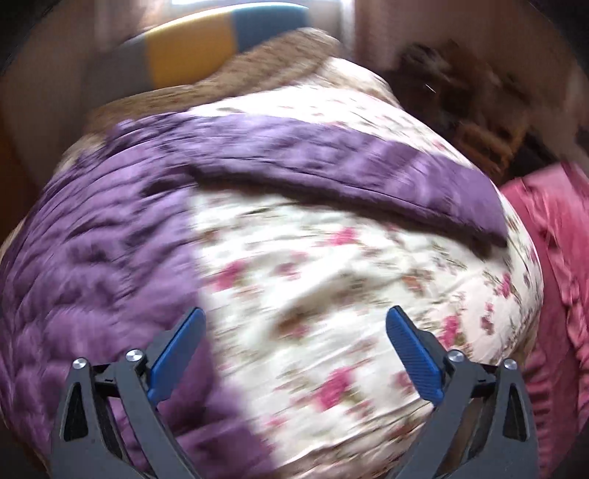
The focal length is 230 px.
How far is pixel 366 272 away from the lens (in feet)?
0.524

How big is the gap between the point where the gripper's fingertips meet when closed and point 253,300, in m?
0.037

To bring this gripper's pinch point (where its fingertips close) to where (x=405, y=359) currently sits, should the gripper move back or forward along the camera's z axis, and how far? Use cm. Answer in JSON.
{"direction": "back", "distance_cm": 4.6}

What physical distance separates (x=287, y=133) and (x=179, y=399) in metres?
0.302

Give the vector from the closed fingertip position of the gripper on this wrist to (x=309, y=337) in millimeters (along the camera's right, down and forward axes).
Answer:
(9, 20, 7)

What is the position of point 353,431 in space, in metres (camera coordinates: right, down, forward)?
(0.035, 0.109, 0.098)

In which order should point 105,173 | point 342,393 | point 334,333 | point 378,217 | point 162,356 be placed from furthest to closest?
point 105,173 → point 378,217 → point 334,333 → point 342,393 → point 162,356

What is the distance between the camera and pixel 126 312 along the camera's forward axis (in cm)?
13.7

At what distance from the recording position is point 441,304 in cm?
13.8

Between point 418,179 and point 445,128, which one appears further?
point 445,128

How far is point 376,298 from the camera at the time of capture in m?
0.148

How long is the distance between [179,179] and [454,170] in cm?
32.8

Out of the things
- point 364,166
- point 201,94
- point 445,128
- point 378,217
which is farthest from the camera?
point 445,128

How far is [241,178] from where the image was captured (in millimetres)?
232

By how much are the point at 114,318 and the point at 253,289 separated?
119 mm

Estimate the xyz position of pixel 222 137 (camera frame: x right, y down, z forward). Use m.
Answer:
(-0.095, -0.147, 0.267)

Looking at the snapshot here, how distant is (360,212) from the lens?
203 millimetres

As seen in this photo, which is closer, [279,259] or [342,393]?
[342,393]

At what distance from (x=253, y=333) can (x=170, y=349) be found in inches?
2.81

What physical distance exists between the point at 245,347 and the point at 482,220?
241 millimetres

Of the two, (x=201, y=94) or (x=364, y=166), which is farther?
(x=201, y=94)

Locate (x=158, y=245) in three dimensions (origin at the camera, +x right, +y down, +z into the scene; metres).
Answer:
(-0.119, -0.002, 0.173)

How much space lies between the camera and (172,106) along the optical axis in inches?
28.15

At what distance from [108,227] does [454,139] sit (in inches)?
62.53

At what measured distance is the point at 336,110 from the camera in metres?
0.337

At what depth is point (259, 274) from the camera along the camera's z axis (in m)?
0.167

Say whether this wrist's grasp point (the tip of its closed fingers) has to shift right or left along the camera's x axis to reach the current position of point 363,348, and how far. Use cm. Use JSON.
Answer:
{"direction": "right", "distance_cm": 4.3}
